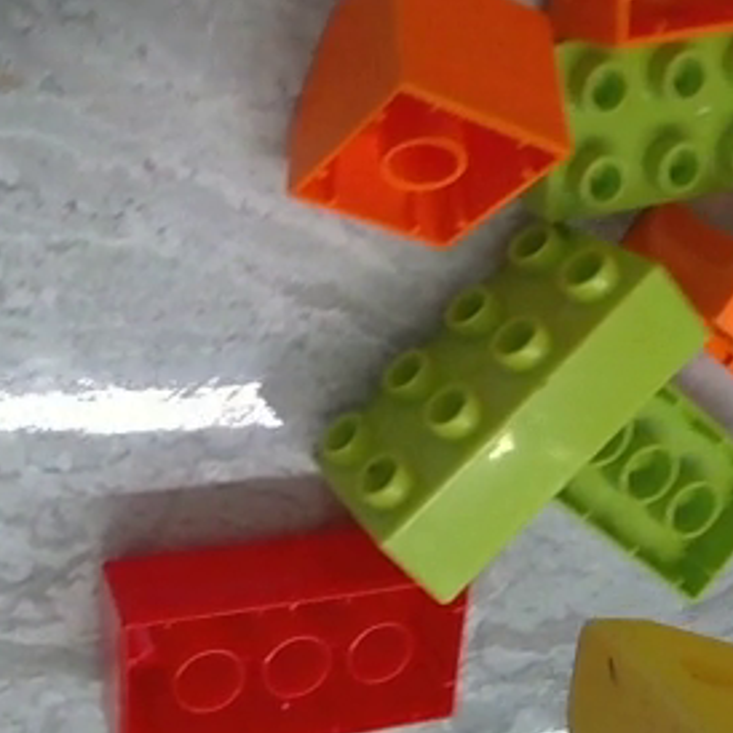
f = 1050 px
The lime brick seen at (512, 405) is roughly 3.4 centimeters across.
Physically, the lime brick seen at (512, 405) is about 6.3 centimeters in length.
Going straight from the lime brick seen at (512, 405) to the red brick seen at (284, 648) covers 5.9 centimeters.
